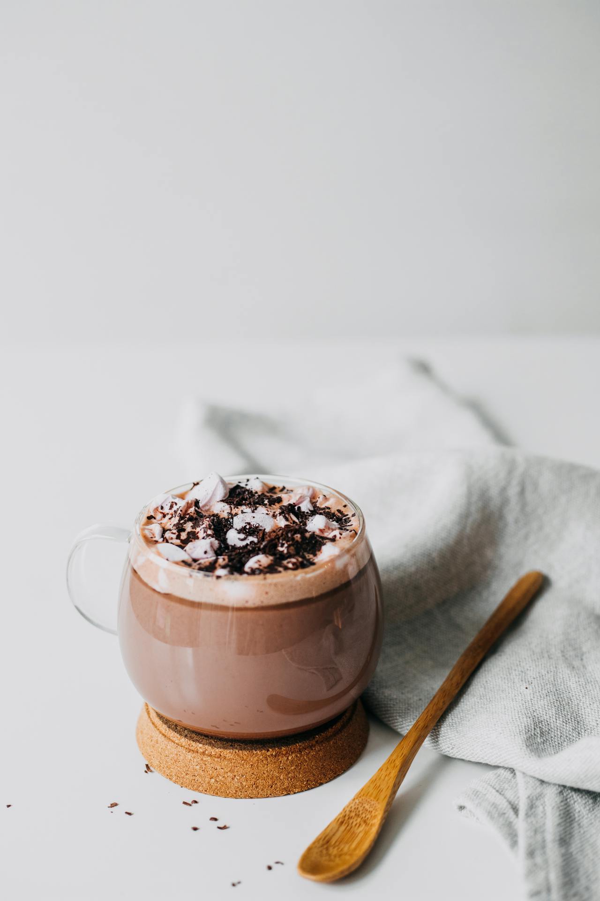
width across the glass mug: 0.116 meters
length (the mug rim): 0.089 meters
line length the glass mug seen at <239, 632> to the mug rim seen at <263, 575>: 0.023 meters
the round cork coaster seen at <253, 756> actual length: 0.085 meters
